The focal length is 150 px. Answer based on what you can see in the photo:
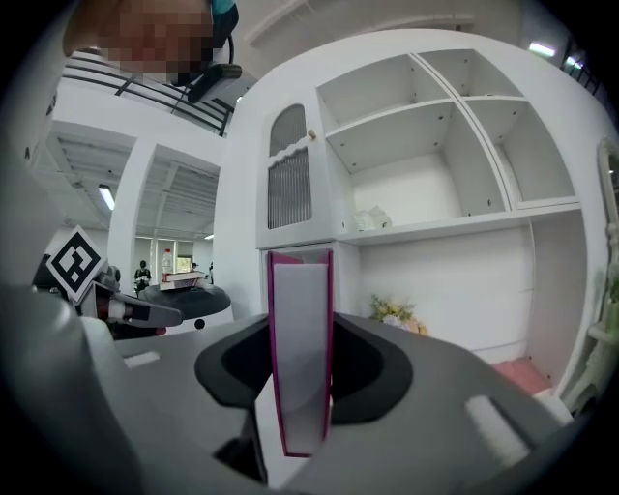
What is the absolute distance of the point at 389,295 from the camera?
471 mm

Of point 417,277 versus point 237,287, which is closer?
point 417,277

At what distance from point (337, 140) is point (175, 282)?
2.851ft

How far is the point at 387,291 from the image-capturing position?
476mm

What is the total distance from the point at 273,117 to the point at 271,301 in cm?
76.7

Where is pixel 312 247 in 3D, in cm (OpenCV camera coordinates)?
(1.2, 1.1, 39.1)

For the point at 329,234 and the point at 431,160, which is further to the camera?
the point at 431,160

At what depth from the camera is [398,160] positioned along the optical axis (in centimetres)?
47.3

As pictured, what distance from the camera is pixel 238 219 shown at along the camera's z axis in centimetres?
103.5

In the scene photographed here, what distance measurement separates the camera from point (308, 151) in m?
0.403

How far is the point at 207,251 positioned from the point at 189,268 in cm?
86.9

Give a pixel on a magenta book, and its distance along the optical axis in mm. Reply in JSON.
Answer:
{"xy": [301, 358], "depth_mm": 83}

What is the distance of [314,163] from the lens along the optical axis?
1.268 ft

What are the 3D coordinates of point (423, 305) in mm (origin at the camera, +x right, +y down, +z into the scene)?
(393, 210, 405)

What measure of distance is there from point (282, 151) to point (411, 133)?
433 millimetres

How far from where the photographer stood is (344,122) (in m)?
0.601

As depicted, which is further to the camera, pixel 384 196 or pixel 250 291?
pixel 250 291

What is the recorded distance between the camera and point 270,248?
47.8 centimetres
